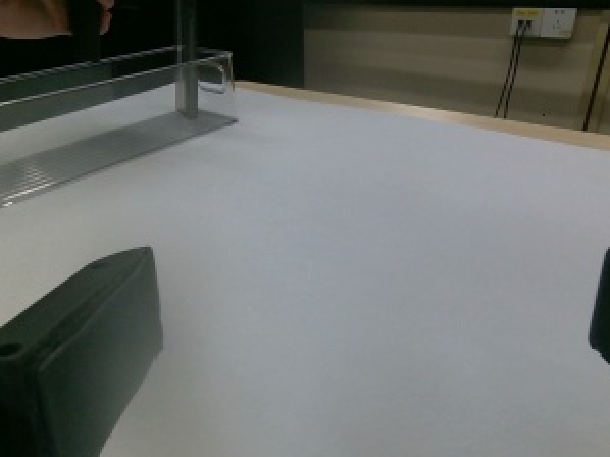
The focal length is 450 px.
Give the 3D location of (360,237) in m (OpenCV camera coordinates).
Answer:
(0.035, 0.006, 0.279)

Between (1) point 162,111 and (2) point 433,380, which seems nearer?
(2) point 433,380

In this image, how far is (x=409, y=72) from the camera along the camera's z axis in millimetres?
1577

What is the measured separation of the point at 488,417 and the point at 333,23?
171.5cm

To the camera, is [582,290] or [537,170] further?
[537,170]

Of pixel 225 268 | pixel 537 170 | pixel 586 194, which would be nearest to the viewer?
pixel 225 268

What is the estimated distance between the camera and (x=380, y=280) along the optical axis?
0.240 m

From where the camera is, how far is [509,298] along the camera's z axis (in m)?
0.218

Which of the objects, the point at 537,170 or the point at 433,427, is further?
the point at 537,170

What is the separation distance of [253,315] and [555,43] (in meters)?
1.445

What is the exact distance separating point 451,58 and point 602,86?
0.470m

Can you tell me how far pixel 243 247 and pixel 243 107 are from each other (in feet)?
1.026

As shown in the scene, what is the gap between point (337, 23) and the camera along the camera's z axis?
164.8cm

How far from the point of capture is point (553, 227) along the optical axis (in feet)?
0.881

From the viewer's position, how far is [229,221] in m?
0.310

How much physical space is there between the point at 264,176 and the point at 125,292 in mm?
297

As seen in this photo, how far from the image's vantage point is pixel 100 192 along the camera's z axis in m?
0.366

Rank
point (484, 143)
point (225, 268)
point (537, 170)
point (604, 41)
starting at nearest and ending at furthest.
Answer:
point (225, 268)
point (537, 170)
point (484, 143)
point (604, 41)

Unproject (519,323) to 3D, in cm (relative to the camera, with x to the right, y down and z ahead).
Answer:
(10.1, 4.5, 20.3)

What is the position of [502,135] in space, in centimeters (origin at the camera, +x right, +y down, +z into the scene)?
(19.0, -8.9, 41.3)

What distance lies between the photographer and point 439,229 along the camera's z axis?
0.915 ft

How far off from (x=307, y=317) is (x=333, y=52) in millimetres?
1659

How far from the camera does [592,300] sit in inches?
8.30
